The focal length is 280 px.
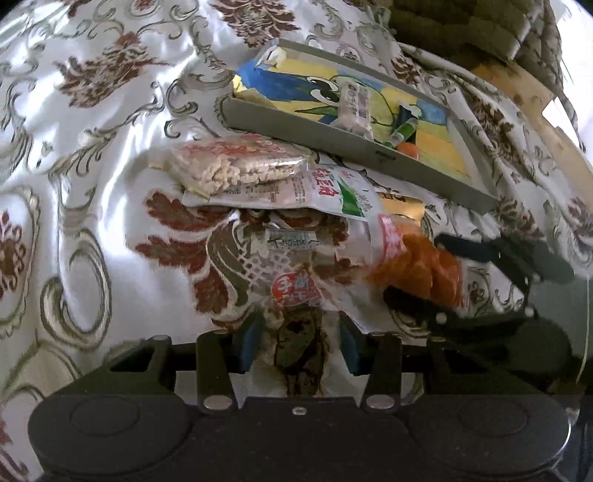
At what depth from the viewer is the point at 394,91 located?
16.08 inches

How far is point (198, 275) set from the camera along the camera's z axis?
151mm

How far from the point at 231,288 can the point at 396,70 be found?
1.936ft

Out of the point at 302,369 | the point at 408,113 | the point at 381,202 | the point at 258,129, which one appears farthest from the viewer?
the point at 408,113

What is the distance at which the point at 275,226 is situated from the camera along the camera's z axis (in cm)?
19.0

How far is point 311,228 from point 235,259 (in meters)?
0.064

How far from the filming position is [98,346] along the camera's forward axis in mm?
102

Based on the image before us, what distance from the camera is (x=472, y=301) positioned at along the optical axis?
0.725ft

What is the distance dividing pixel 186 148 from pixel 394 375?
0.196 metres

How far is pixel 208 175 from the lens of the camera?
0.166 metres

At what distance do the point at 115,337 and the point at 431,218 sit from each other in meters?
0.282

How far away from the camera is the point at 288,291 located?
15.8 centimetres

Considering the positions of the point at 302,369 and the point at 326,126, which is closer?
the point at 302,369

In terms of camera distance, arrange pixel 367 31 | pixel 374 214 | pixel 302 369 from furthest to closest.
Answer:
1. pixel 367 31
2. pixel 374 214
3. pixel 302 369

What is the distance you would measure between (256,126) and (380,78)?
300mm

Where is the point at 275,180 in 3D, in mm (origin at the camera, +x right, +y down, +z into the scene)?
(-18, -55, 199)

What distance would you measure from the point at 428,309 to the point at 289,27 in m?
0.497

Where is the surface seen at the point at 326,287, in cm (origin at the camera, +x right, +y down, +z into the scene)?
(1.8, 2.2, 18.6)

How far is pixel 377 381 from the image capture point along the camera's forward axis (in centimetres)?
6.9

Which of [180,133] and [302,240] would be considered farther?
[180,133]

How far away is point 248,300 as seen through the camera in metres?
0.156

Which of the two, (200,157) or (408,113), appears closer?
(200,157)

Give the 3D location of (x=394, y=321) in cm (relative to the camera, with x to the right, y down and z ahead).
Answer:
(7.0, 4.9, 19.3)
